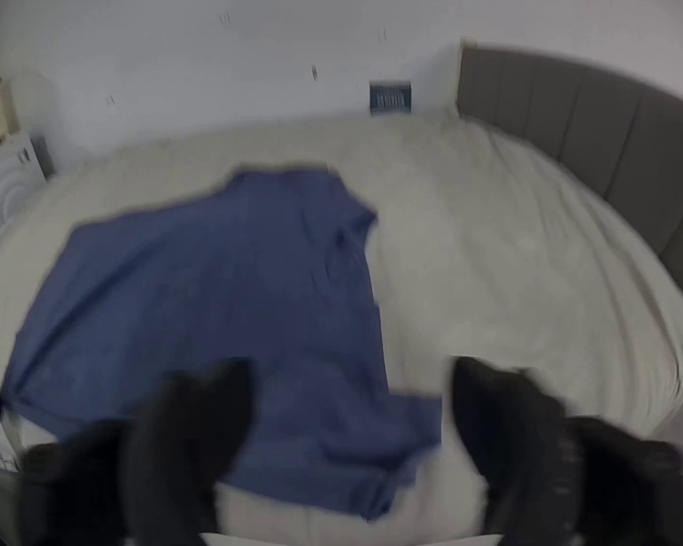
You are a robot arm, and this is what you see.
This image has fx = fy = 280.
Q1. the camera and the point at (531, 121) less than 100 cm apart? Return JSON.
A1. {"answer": true}

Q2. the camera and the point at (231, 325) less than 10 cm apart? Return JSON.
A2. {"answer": false}

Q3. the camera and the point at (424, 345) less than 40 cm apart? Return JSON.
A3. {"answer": true}

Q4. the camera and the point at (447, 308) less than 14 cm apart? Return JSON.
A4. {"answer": false}

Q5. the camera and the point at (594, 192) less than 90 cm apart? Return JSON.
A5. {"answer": true}

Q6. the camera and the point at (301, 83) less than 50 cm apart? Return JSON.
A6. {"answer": false}

